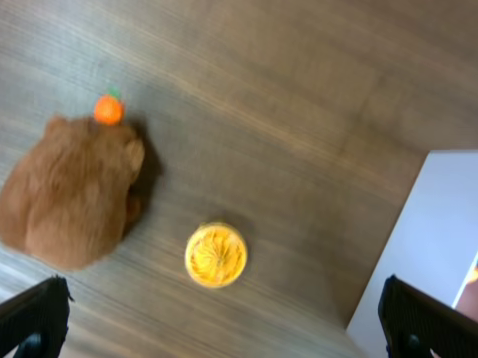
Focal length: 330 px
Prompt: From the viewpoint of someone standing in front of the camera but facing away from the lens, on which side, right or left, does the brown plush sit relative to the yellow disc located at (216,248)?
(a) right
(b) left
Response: (b) left

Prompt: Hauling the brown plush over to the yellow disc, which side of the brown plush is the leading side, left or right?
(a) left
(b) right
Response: (b) right

